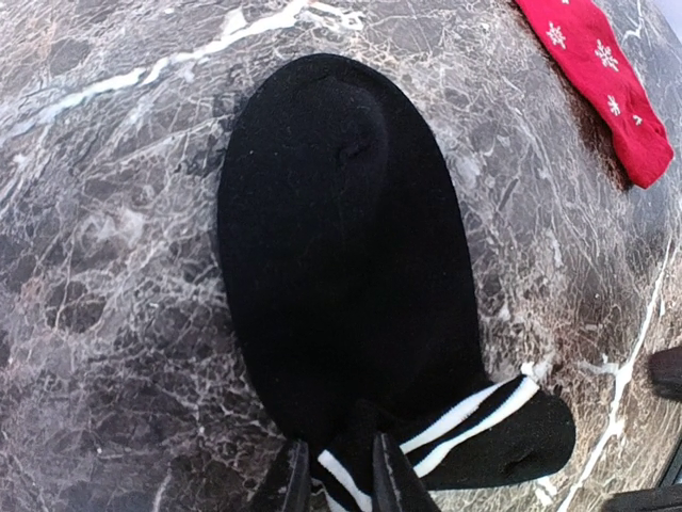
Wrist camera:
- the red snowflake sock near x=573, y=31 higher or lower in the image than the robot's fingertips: higher
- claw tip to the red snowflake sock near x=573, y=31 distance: 22.5 cm
